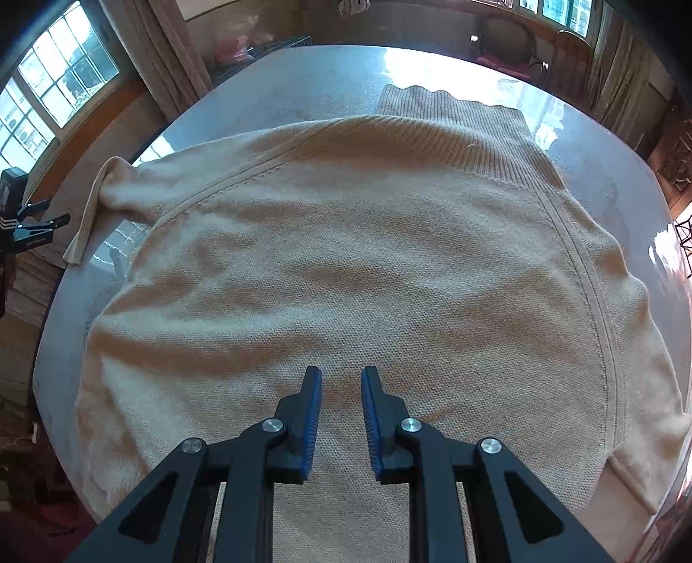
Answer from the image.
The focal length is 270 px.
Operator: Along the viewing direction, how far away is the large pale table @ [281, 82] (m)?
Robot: Its depth is about 0.352 m.
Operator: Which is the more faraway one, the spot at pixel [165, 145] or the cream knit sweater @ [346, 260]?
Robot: The spot at pixel [165, 145] sits farther back.
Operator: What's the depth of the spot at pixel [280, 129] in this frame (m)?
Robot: About 0.245 m.
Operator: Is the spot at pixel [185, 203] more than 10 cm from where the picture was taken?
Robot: yes
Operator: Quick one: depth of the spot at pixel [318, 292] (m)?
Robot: 0.179 m from the camera.
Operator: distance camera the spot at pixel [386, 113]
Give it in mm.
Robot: Roughly 235 mm.
